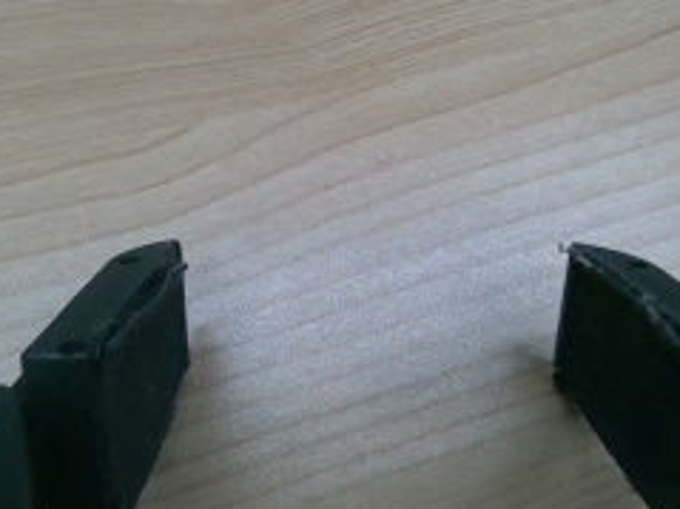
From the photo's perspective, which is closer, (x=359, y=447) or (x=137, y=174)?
(x=359, y=447)

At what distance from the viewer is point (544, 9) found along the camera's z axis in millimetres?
151

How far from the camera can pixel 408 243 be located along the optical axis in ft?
0.384

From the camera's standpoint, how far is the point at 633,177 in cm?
12.7

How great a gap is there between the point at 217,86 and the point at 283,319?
0.058m

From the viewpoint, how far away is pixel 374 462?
9.7cm

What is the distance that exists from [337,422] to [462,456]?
0.020 metres

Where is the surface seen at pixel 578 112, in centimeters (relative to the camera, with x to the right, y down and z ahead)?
(5.1, -3.1, 13.5)

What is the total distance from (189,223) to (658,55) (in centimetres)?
11.3

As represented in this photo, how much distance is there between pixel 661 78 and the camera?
141 mm

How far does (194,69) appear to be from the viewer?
0.449 feet

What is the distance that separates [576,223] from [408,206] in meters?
0.032

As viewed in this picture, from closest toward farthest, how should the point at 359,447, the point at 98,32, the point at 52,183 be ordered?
the point at 359,447
the point at 52,183
the point at 98,32

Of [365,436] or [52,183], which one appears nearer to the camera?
[365,436]

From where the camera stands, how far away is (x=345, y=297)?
111mm

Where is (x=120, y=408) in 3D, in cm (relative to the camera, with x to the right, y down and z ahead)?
(-2.4, 1.7, 6.7)

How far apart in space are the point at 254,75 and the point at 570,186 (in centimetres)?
7.1

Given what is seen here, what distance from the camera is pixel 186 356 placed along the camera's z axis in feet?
0.319

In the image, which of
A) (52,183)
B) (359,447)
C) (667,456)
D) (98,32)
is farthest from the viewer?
(98,32)

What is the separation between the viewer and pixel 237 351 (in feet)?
0.345

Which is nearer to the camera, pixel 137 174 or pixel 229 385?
pixel 229 385

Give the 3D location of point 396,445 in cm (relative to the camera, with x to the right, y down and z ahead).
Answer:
(0.9, 3.0, 9.9)
